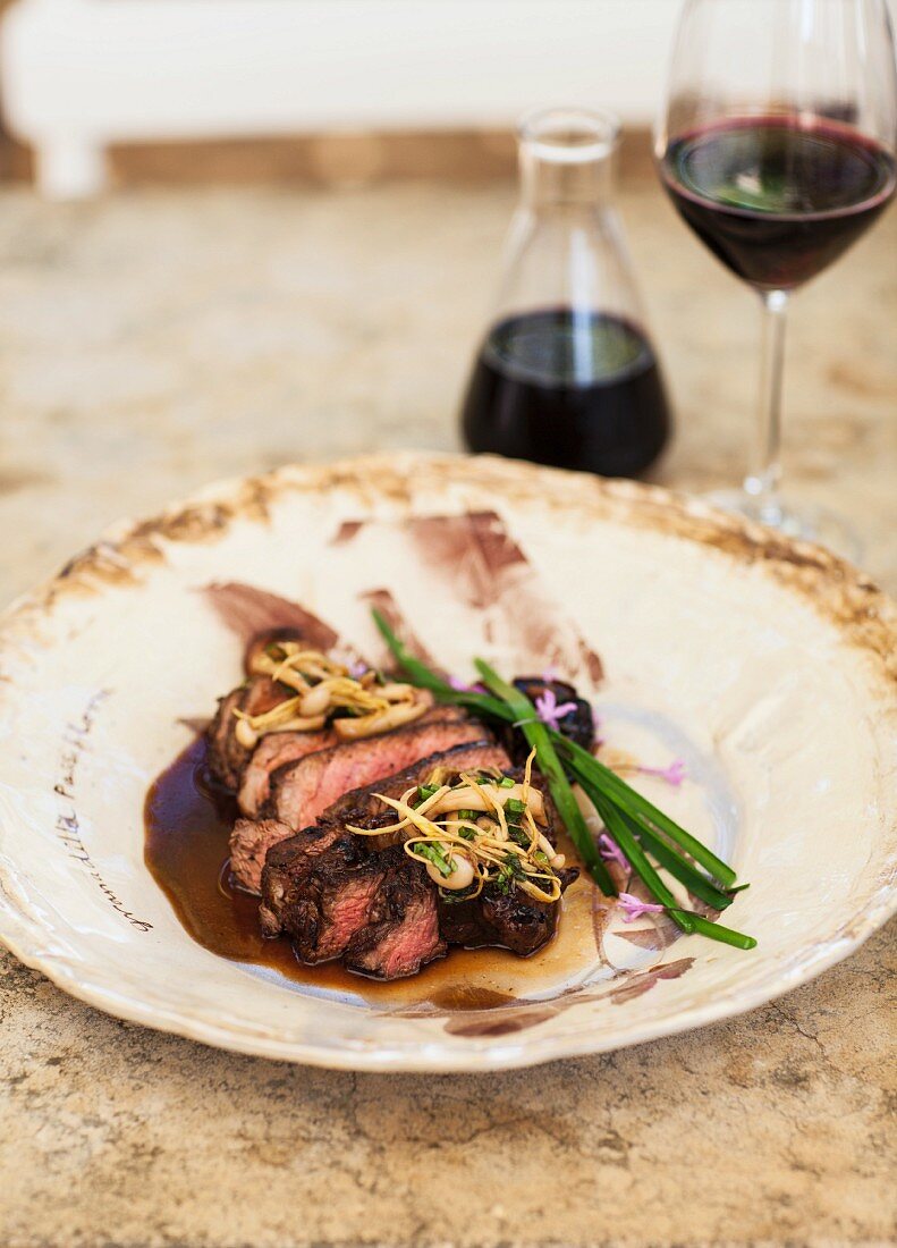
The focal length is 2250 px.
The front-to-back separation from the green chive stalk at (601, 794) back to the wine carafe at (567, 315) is 7 inches.
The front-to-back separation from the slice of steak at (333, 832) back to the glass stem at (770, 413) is 8 inches.
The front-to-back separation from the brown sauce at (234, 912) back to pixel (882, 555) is 8 inches.
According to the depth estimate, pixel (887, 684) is 27 inches from the camera.
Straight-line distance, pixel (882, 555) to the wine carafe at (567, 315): 6 inches.
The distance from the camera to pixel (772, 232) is 30 inches.
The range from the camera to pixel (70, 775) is 27 inches.
